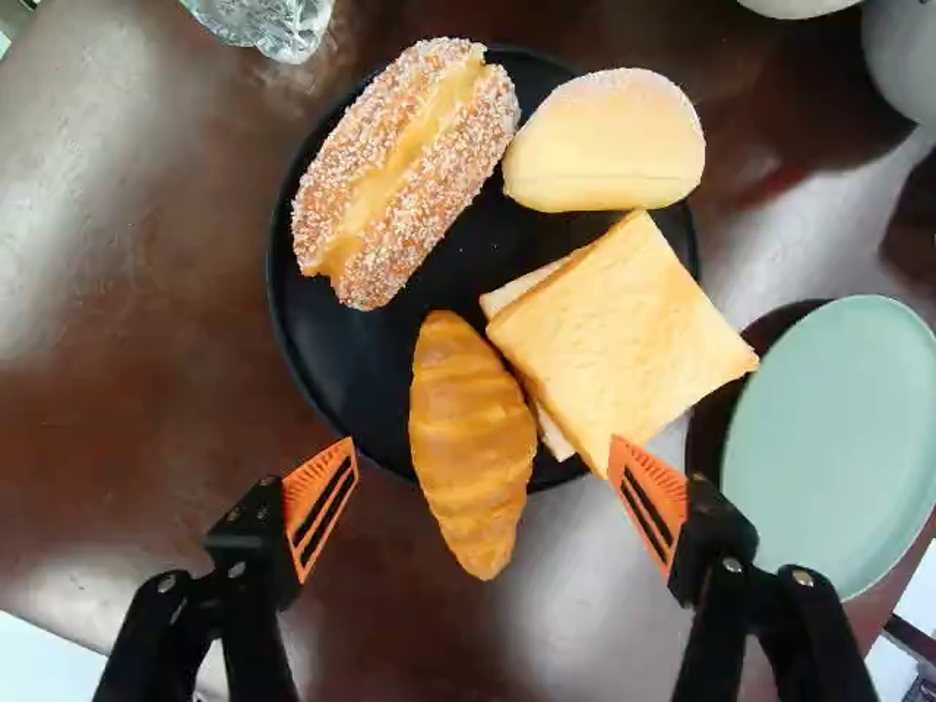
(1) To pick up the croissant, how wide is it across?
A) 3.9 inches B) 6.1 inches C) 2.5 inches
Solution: C) 2.5 inches
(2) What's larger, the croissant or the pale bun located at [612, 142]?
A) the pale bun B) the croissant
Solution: B) the croissant
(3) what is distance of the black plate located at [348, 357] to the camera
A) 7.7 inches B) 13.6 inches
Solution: A) 7.7 inches
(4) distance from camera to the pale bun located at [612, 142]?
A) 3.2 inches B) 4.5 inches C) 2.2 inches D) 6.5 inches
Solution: D) 6.5 inches
